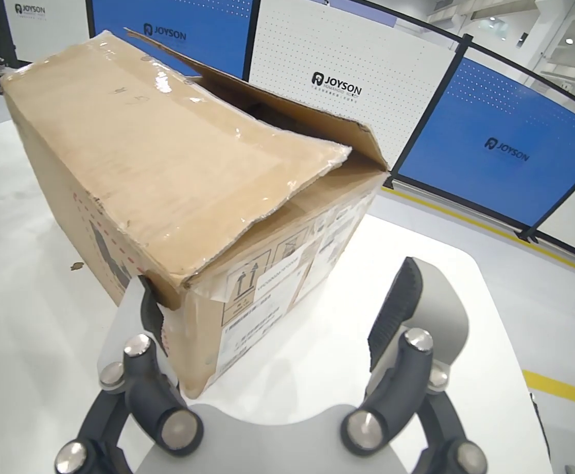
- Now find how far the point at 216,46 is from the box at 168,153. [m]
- around 2.48 meters
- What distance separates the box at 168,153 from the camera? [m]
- around 0.14 meters
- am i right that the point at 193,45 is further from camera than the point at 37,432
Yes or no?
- yes
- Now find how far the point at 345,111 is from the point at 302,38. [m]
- around 0.63 meters
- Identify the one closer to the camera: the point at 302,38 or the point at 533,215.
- the point at 302,38
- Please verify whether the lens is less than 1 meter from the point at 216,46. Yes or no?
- no
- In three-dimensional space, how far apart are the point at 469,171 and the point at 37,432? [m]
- around 2.75 meters
